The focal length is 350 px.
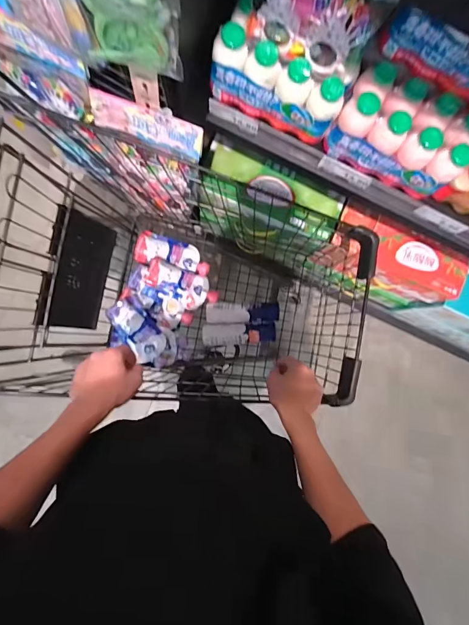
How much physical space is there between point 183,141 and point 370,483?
142.9 cm

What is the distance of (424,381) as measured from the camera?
133.5cm

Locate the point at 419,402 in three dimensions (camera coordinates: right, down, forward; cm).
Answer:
(70.8, 34.6, 133.0)

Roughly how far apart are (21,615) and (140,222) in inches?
29.84

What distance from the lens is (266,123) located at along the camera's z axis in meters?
0.595

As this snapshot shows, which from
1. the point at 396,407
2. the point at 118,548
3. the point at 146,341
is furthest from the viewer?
the point at 396,407

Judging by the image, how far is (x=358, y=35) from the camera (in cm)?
44.9

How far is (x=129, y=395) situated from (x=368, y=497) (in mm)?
1288

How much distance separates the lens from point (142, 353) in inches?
32.48

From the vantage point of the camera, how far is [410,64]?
506mm

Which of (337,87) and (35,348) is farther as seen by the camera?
(35,348)

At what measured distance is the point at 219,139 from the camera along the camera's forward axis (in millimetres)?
820

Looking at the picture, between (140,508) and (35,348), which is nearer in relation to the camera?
(140,508)

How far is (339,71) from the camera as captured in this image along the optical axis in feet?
1.639

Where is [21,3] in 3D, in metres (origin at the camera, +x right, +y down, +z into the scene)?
(-0.243, -0.353, 0.405)

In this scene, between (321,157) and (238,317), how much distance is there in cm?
38.3

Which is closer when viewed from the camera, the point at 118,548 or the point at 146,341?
the point at 118,548

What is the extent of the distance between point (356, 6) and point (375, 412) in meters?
1.303

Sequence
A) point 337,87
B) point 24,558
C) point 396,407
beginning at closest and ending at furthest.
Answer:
point 24,558 < point 337,87 < point 396,407

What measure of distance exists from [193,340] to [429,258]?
24.17 inches

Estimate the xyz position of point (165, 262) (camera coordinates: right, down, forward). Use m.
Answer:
(-0.167, -0.120, 0.842)

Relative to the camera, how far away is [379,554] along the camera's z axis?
369 millimetres

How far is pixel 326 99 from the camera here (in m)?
0.514
